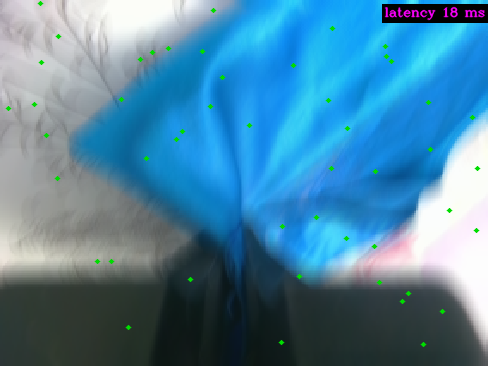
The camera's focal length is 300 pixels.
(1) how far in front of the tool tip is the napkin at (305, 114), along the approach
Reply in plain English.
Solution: Roughly 30 mm ahead of the tips.
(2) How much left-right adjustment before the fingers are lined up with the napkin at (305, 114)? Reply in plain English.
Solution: Around 32 mm right.
